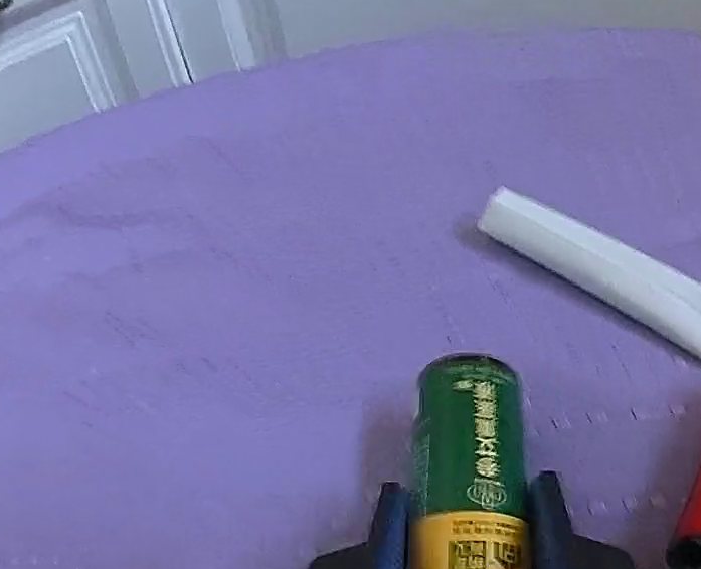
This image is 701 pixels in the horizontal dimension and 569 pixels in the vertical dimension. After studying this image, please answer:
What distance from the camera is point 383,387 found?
0.500 ft

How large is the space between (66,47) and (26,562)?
51.5cm

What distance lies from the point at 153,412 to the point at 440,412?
0.279 ft

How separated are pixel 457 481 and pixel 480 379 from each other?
23 millimetres

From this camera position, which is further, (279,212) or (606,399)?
(279,212)

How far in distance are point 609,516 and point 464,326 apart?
65mm

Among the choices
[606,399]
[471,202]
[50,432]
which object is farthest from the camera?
[471,202]

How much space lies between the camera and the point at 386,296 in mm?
176

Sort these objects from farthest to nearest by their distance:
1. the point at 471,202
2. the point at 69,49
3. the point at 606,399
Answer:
the point at 69,49, the point at 471,202, the point at 606,399

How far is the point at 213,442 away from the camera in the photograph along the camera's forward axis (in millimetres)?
151

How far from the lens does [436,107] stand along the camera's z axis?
248 millimetres

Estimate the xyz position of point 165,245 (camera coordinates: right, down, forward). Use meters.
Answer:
(-0.068, -0.015, 0.219)

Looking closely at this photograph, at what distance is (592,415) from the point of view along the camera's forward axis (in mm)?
133

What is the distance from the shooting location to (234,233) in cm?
21.3

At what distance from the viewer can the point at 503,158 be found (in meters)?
0.213

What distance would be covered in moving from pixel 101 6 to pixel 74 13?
27mm

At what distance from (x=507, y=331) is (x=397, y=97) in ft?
0.457

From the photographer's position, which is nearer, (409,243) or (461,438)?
(461,438)

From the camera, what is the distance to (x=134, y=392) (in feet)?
0.557

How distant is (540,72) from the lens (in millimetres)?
257

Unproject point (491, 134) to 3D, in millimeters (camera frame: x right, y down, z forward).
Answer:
(52, -58, 227)

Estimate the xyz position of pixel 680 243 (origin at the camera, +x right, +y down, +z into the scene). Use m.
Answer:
(0.098, -0.014, 0.166)

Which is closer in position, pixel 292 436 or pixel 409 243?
pixel 292 436
